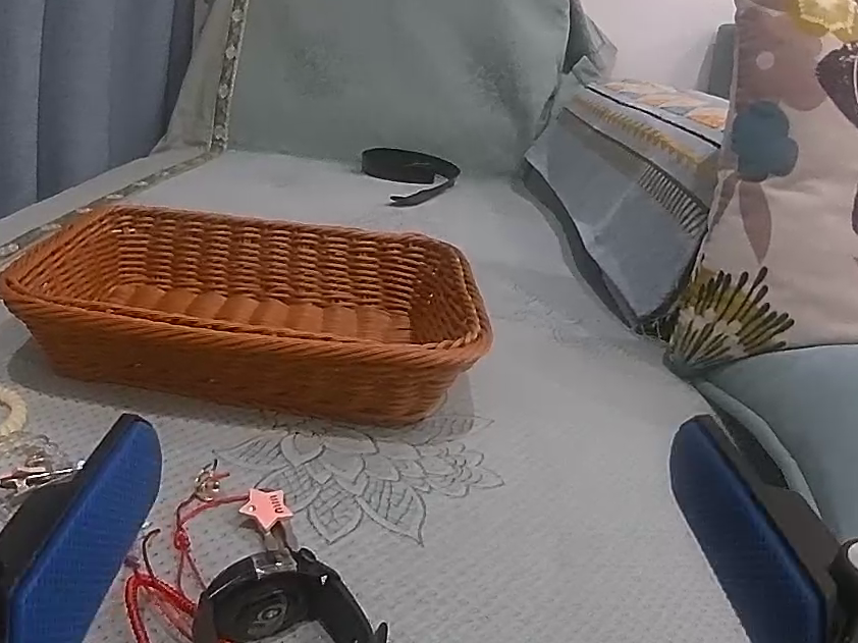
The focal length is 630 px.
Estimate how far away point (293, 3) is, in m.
1.21
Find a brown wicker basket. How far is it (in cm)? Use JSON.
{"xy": [262, 343], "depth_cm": 30.2}
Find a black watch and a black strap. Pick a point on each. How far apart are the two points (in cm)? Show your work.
Black watch: pixel (262, 596), depth ~ 18.8 cm
Black strap: pixel (392, 163), depth ~ 112.2 cm
Offset in the image plane ~ 28.0 cm
Depth offset = 112.2 - 18.8 = 93.4 cm
Straight-line distance = sqrt(offset in the image plane**2 + depth offset**2) = sqrt(28.0**2 + 93.4**2) = 97.5 cm
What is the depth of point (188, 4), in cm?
125.7
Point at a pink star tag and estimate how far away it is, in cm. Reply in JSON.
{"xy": [262, 504], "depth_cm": 25.7}
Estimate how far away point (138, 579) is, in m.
0.21
